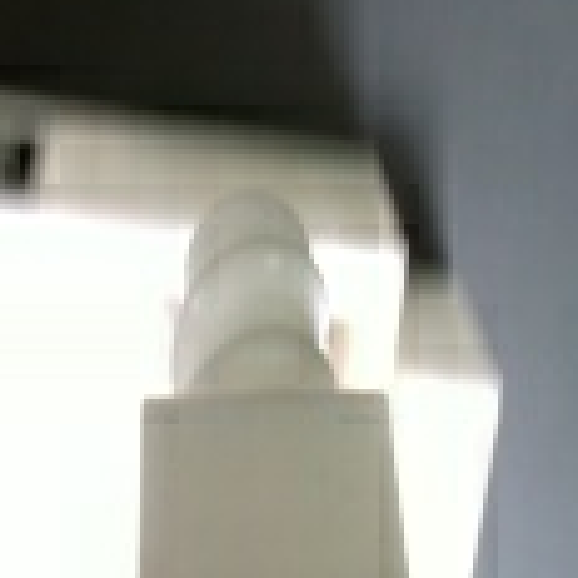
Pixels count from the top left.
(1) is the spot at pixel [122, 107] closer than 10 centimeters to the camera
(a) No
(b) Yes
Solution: a
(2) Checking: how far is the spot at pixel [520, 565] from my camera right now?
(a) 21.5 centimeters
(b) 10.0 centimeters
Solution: a
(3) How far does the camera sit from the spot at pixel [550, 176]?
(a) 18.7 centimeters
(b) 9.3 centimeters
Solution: a
